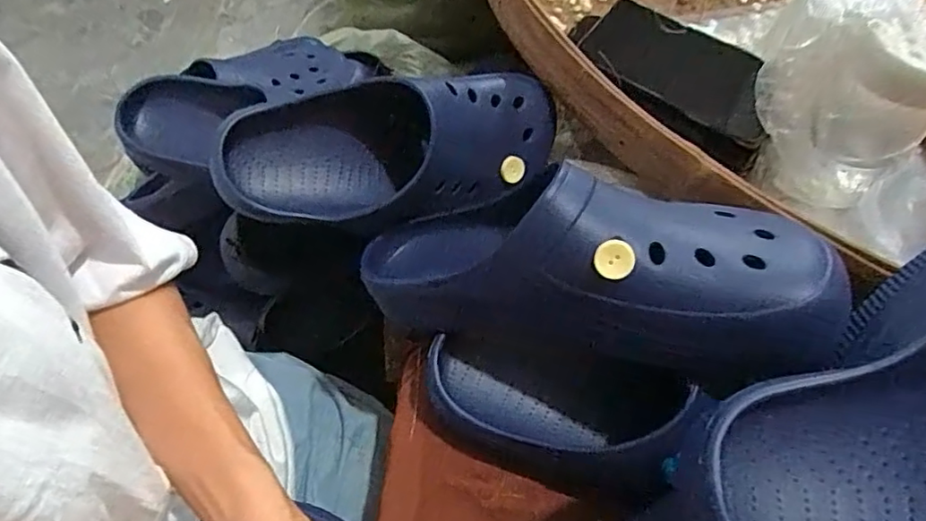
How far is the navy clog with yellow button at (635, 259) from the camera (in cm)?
35.4
